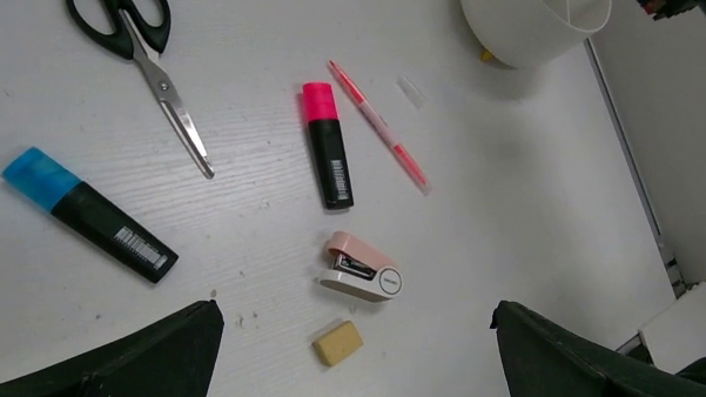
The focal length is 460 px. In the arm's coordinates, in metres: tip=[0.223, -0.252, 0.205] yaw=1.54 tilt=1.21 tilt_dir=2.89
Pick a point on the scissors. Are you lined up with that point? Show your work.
Scissors: at (139, 41)
Where the gripper would land if lowered straight down: (226, 348)
Offset right in the image ≈ -0.079 m
Offset up in the image ≈ 0.209 m
Image right, in the arm's axes = (cos(yaw), sin(yaw)) = (cos(1.54), sin(1.54)) = (0.031, 1.000)
Image up, in the arm's axes = (-sin(yaw), cos(yaw)) = (-1.000, 0.031)
Move = offset right × image right + offset up × image up = -0.079 × (0.031, 1.000) + 0.209 × (-1.000, 0.031) = (-0.211, -0.073) m
Target = tip + move = (0.223, -0.252) + (-0.211, -0.073) = (0.012, -0.325) m
Length of the move = √((-0.211)² + (-0.073)²) = 0.223 m
Lined up (within 0.02 m)? 0.223 ≥ 0.02, so no
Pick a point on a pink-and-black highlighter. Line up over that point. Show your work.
Pink-and-black highlighter: at (323, 127)
Where the gripper would land if lowered straight down: (226, 348)
Offset right in the image ≈ 0.059 m
Offset up in the image ≈ 0.176 m
Image right, in the arm's axes = (cos(yaw), sin(yaw)) = (cos(1.54), sin(1.54)) = (0.031, 1.000)
Image up, in the arm's axes = (-sin(yaw), cos(yaw)) = (-1.000, 0.031)
Move = offset right × image right + offset up × image up = 0.059 × (0.031, 1.000) + 0.176 × (-1.000, 0.031) = (-0.174, 0.064) m
Target = tip + move = (0.223, -0.252) + (-0.174, 0.064) = (0.049, -0.188) m
Length of the move = √((-0.174)² + 0.064²) = 0.185 m
Lined up before the move (within 0.02 m)? 0.185 ≥ 0.02, so no
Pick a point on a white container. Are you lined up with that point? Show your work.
White container: at (528, 15)
Where the gripper would land if lowered straight down: (226, 348)
Offset right in the image ≈ 0.238 m
Offset up in the image ≈ 0.314 m
Image right, in the arm's axes = (cos(yaw), sin(yaw)) = (cos(1.54), sin(1.54)) = (0.031, 1.000)
Image up, in the arm's axes = (-sin(yaw), cos(yaw)) = (-1.000, 0.031)
Move = offset right × image right + offset up × image up = 0.238 × (0.031, 1.000) + 0.314 × (-1.000, 0.031) = (-0.307, 0.248) m
Target = tip + move = (0.223, -0.252) + (-0.307, 0.248) = (-0.084, -0.004) m
Length of the move = √((-0.307)² + 0.248²) = 0.395 m
Lined up (within 0.02 m)? 0.395 ≥ 0.02, so no
